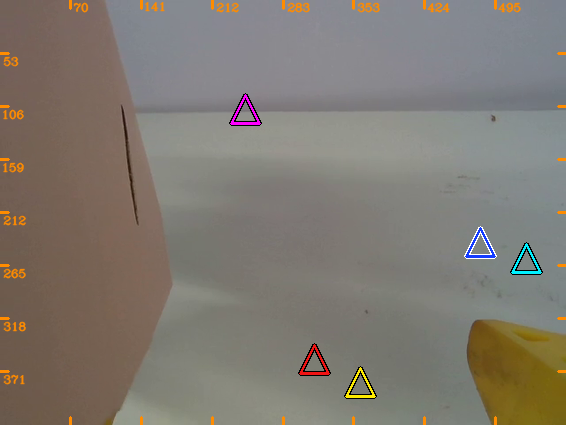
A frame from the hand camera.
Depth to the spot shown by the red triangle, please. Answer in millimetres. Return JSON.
{"result_mm": 274}
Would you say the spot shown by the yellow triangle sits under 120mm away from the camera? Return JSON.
{"result": false}
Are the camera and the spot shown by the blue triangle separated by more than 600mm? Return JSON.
{"result": false}
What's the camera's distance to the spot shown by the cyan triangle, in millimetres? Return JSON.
{"result_mm": 292}
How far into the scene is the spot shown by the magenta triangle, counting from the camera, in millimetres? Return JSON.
{"result_mm": 580}
